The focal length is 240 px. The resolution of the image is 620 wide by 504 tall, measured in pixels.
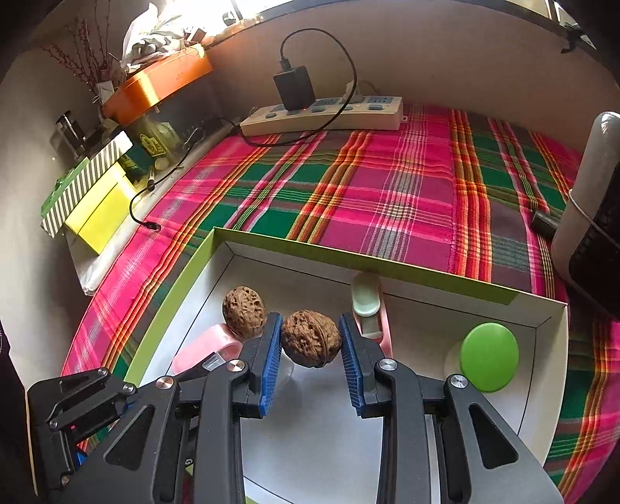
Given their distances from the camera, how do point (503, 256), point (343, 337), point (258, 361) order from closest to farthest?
point (258, 361) < point (343, 337) < point (503, 256)

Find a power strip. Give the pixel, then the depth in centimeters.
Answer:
[322, 113], 28.4 centimeters

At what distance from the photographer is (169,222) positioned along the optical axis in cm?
26.8

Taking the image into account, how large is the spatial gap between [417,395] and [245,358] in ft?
0.207

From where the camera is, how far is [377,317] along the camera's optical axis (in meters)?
0.115

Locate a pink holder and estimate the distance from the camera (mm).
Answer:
(204,347), 128 mm

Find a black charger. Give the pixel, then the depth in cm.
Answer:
[293, 88], 28.3 cm

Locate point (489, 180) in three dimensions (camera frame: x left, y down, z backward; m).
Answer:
(-0.178, -0.078, -0.174)

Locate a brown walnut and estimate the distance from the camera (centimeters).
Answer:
(310,338), 10.4 centimeters

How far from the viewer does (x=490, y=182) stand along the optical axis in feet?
0.565

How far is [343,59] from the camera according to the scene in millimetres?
286

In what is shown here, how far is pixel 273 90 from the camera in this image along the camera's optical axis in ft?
1.244

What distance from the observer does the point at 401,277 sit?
121mm

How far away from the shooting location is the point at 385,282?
13.1 centimetres

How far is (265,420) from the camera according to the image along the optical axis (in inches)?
4.61

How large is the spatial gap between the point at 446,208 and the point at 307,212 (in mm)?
119

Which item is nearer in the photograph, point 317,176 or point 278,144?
point 317,176

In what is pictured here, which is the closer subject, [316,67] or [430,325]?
[430,325]

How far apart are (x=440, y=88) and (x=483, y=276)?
31.9cm

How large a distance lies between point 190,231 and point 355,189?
18.0 centimetres

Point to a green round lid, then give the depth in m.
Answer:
(489,357), 0.077 m

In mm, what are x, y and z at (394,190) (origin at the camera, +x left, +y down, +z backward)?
(-75, -61, -193)

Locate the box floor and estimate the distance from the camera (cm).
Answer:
(318, 438), 10.4 cm
